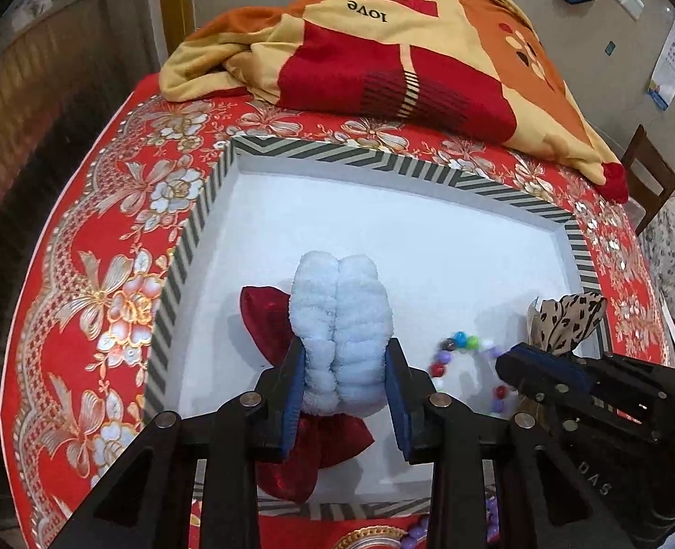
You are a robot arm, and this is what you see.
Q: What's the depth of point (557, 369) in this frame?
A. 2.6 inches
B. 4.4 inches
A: B
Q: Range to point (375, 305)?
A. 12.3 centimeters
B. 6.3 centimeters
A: A
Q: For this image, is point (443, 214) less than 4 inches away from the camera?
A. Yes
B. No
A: B
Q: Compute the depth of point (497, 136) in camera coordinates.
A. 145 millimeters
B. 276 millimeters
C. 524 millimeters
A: B
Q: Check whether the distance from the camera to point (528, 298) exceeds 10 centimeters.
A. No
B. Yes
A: B
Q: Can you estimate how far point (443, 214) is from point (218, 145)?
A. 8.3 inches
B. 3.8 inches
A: A
